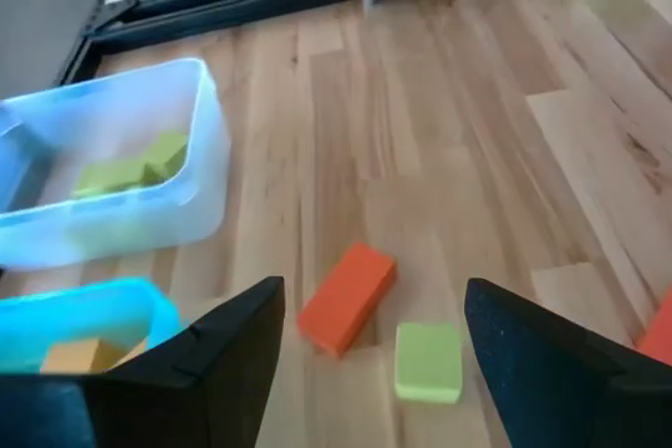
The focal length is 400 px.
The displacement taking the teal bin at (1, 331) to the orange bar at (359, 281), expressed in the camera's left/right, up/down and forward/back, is 7.8 inches to the right, 1.1 inches up and 0.3 inches forward.
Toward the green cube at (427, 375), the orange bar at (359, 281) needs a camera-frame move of 1.2 inches to the right, 1.4 inches down and 1.9 inches back.
